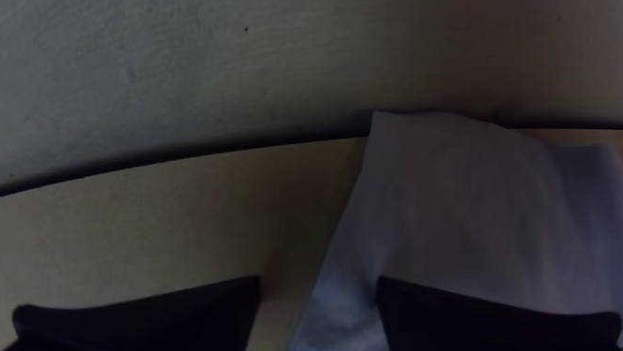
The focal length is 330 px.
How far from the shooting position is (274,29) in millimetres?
110

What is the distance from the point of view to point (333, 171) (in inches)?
5.42

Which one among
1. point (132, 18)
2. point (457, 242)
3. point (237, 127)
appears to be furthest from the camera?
point (237, 127)

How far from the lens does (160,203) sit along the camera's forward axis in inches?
5.09

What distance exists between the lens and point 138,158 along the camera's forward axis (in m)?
0.162

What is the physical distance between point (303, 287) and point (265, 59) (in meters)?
0.090

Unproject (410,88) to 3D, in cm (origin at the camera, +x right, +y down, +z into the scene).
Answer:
(4.7, -4.3, 14.8)

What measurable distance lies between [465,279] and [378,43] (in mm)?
99

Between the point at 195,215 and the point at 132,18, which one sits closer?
the point at 132,18

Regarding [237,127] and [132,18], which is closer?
[132,18]

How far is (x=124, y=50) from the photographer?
0.102 metres

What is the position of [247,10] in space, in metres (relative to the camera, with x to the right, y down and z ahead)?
(-0.022, -0.057, 0.100)

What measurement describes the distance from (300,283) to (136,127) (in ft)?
0.354

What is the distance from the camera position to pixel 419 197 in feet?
0.387

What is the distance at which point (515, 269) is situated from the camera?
110 millimetres

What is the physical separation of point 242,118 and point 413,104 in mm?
86

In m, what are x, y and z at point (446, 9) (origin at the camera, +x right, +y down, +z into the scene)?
(0.052, -0.066, 0.107)

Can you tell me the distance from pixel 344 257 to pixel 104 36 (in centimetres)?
12.1

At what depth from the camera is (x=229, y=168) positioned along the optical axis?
137 mm

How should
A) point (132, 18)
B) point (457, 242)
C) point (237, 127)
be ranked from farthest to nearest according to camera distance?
point (237, 127)
point (457, 242)
point (132, 18)

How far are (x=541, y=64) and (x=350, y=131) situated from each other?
0.114m

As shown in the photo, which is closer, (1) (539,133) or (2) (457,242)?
(2) (457,242)

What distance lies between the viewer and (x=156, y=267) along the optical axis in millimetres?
117
